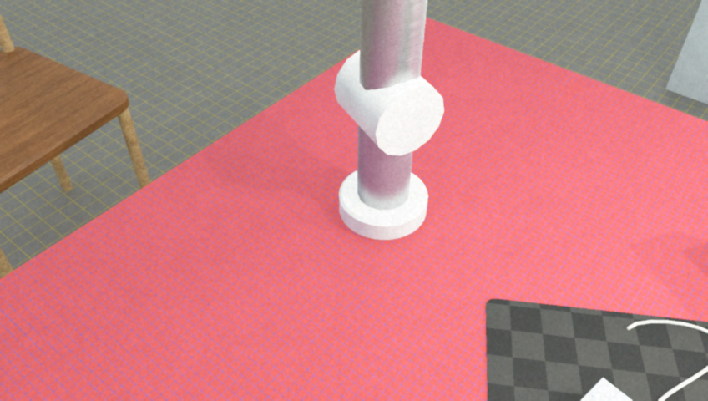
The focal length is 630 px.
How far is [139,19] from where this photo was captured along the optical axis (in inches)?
101.93

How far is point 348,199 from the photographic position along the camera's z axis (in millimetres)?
875

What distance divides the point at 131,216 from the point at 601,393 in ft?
2.136

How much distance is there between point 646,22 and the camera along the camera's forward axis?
2589 mm

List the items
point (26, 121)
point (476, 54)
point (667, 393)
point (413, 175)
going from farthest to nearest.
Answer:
point (26, 121) → point (476, 54) → point (413, 175) → point (667, 393)

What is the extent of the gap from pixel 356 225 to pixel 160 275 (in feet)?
0.879

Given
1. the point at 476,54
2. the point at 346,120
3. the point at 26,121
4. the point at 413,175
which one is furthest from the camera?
the point at 26,121

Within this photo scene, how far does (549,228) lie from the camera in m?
0.884

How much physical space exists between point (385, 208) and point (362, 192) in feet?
0.124

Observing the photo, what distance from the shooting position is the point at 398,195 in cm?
84.7

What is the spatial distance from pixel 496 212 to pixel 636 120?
1.162 ft

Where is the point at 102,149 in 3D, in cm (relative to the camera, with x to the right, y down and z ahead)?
(-79.4, -15.9, 197.8)

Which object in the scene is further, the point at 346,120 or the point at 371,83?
the point at 346,120

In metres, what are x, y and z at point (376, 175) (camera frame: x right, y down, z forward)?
(0.029, -0.033, 0.818)

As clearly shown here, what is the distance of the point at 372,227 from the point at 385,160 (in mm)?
102

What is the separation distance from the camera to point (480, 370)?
72.1 centimetres

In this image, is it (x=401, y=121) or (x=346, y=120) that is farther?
(x=346, y=120)

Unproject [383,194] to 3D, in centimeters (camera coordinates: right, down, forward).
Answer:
(4.0, -0.8, 83.9)

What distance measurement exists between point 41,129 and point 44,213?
0.555m

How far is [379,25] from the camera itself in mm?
671

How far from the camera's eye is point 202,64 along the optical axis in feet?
7.680

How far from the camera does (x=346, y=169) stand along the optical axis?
0.974m
